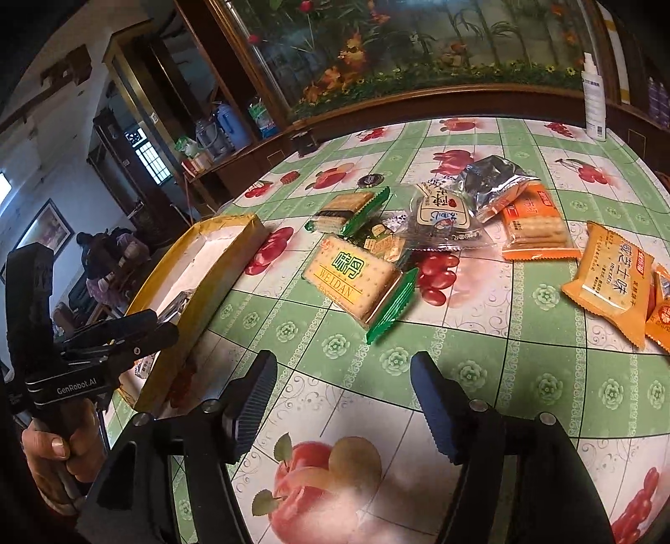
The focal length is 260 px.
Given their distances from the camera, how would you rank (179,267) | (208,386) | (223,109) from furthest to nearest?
(223,109), (179,267), (208,386)

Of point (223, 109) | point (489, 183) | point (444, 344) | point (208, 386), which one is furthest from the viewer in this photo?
point (223, 109)

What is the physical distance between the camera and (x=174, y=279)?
1.262 ft

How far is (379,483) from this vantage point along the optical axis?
0.370 ft

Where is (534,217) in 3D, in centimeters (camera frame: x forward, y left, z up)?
(16.5, -15.9, 5.9)

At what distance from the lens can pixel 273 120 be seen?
4.109 feet

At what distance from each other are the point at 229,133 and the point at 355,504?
6.167 feet

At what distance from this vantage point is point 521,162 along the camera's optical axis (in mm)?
251

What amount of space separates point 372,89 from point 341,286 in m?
1.249

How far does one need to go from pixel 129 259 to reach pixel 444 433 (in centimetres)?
352.5

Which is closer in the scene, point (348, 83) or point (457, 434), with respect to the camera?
point (457, 434)

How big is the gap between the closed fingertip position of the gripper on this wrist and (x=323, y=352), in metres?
0.063

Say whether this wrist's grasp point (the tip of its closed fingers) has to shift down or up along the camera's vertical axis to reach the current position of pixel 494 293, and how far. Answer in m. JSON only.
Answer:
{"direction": "up", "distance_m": 0.033}

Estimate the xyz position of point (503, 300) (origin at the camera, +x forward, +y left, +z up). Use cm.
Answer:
(15.6, -11.3, -0.9)

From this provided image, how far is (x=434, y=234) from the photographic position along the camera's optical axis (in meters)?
0.184

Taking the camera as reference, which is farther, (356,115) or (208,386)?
(356,115)

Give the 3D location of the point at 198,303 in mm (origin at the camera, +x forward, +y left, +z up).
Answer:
(255, 159, -16)

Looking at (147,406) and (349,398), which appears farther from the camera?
(147,406)

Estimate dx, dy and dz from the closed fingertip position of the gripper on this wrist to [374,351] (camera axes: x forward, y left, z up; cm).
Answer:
(4.3, -2.1, -0.7)

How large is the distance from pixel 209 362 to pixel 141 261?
3443mm

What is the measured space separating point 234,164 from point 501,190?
5.436ft

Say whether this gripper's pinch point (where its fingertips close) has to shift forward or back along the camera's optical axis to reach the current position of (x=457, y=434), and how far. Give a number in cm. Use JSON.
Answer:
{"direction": "back", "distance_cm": 6.5}

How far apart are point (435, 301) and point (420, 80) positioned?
1217 mm

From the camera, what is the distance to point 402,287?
0.170 metres

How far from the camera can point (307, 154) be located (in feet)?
1.908

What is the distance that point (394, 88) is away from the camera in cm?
93.4

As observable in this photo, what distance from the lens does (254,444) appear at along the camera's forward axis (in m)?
0.154
